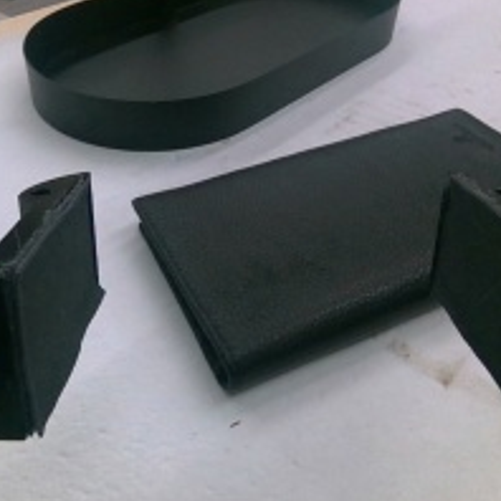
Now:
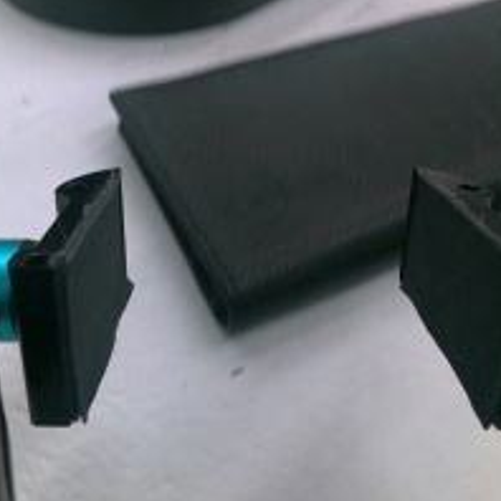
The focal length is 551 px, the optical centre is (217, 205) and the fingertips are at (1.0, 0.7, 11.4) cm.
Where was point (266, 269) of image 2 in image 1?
[257, 340]
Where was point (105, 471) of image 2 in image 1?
out of view
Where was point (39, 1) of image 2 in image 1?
[71, 123]
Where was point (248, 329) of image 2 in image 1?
[244, 390]
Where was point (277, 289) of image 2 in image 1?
[266, 356]
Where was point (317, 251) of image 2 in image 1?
[298, 325]
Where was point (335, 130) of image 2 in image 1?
[313, 226]
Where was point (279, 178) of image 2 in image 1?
[267, 266]
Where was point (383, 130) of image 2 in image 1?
[352, 225]
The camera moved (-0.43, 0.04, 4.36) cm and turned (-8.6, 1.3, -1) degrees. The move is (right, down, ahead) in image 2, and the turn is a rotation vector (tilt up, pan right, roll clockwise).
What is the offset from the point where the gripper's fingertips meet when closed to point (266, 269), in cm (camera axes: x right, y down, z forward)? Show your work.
Same point in image 1: (257, 340)
Lens distortion: small
With the camera's turn undone = (257, 340) rotated by (8.6, -1.3, 1) degrees = (242, 255)
Parallax in x = 242 − 266 = -24 px
Pixels from centre = 242 − 217 = 25 px
Depth = (focal length × move right − pixels from centre × move ahead) / parallax = (551 × (-0.43) − 25 × 4.36) / (-24) = (-236.93 − 109) / (-24) = -345.93 / (-24) = 14.4 cm
Right of the camera = (x − centre x) × depth / focal length = (266 − 217) × 14.4 / 551 = 1.3 cm
Down from the camera = (y − centre y) × depth / focal length = (269 − 205) × 14.4 / 551 = 1.7 cm
From the fingertips = (right, down, depth) − fingertips = (1.3, 1.7, 14.4) − (1.0, 0.7, 11.4) = (0.3, 1.0, 3.0) cm
Between the fingers? no
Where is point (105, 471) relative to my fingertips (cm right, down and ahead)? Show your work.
Same point in image 1: out of view, so can't triangulate
Estimated depth ≈ 12.4 cm
Right of the camera = (x − centre x) × depth / focal length = (105 − 217) × 12.4 / 551 = -2.5 cm
Down from the camera = (y − centre y) × depth / focal length = (471 − 205) × 12.4 / 551 = 6.0 cm
From the fingertips = (right, down, depth) − fingertips = (-2.5, 6.0, 12.4) − (1.0, 0.7, 11.4) = (-3.5, 5.3, 1.0) cm
Between the fingers? no
